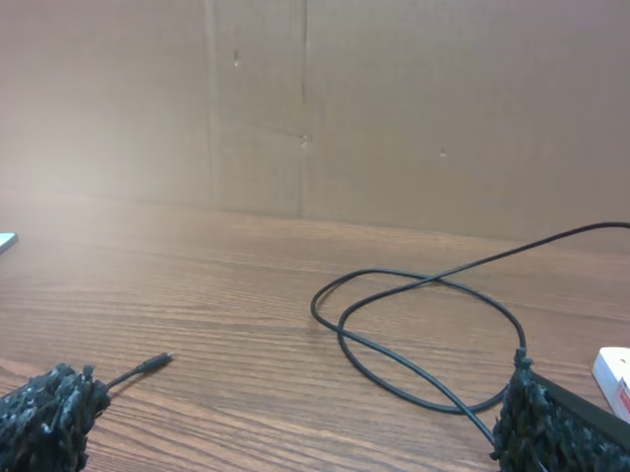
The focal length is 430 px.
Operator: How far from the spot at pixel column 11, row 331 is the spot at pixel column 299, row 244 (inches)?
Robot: About 13.2 inches
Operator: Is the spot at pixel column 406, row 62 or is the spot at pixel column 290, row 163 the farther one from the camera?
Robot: The spot at pixel column 290, row 163
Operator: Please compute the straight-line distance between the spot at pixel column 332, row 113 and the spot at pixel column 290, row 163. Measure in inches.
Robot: About 3.8 inches
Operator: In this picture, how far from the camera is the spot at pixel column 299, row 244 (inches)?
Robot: About 22.7 inches
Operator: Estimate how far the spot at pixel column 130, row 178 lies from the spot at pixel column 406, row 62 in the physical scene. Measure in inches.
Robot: About 18.6 inches
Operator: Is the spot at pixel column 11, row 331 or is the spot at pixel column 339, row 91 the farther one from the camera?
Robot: The spot at pixel column 339, row 91
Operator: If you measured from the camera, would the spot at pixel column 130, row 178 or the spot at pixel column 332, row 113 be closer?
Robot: The spot at pixel column 332, row 113
